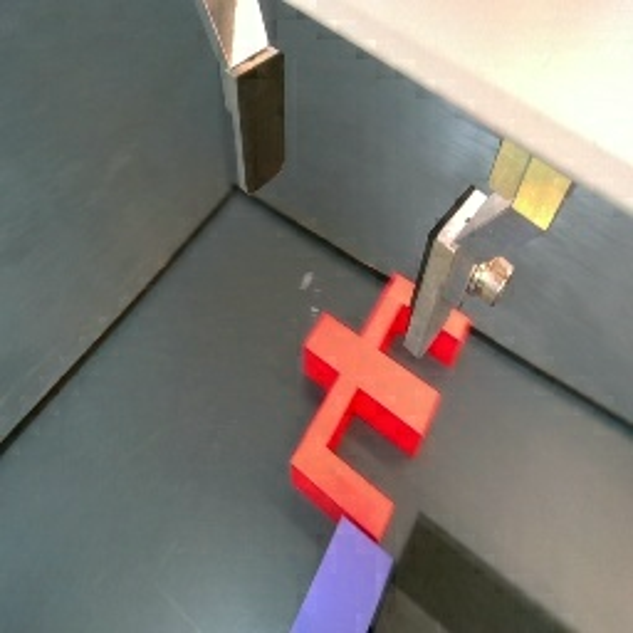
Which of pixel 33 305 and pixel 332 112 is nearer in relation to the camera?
pixel 33 305

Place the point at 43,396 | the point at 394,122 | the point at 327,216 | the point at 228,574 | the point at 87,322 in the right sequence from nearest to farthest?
1. the point at 228,574
2. the point at 43,396
3. the point at 87,322
4. the point at 394,122
5. the point at 327,216

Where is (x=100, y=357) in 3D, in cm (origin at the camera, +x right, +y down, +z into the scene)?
(-17.9, 2.4, 32.9)

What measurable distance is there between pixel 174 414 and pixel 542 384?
0.981 feet

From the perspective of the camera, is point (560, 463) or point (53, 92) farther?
point (53, 92)

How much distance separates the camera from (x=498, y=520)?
0.876ft

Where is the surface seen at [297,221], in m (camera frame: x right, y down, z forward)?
(-0.011, -0.076, 0.400)

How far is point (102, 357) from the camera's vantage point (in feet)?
1.079

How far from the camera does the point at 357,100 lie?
0.363m

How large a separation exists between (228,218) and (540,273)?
29.4 centimetres

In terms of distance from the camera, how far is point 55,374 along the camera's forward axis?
30.8 cm

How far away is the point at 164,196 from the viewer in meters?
0.372

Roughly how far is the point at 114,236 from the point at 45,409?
0.121 m

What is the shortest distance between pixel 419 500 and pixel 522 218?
0.211 meters

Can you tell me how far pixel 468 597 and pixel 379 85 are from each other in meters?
0.313

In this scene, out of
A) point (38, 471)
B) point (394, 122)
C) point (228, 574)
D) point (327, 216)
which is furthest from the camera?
point (327, 216)

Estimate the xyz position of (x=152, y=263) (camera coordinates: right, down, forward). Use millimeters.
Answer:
(-149, -40, 366)

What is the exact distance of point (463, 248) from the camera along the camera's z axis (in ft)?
0.372

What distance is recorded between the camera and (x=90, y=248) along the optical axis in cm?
32.7

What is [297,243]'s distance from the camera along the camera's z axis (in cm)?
39.2

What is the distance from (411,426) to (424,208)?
6.17 inches

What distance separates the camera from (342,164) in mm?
376
